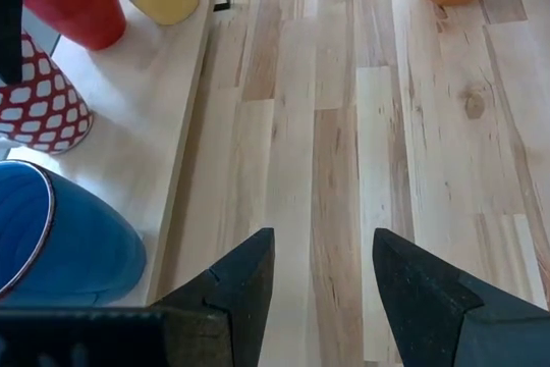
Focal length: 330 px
Query: To make the blue mug at [57, 249] as far from the camera as the red mug at [89, 20], which way would the blue mug at [57, 249] need to move, away from the camera or toward the camera? Return JSON.
Result: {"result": "away from the camera"}
Query: Should someone behind the camera, looking the same way, grab the red mug at [89, 20] with their right or left hand to avoid reaching across their body? Return JSON.
Result: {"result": "left"}
Query: In image coordinates where y increases downward, which object has the bigger y value: the red mug at [89, 20] or the blue mug at [57, 249]? Return JSON.
Result: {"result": "the blue mug"}
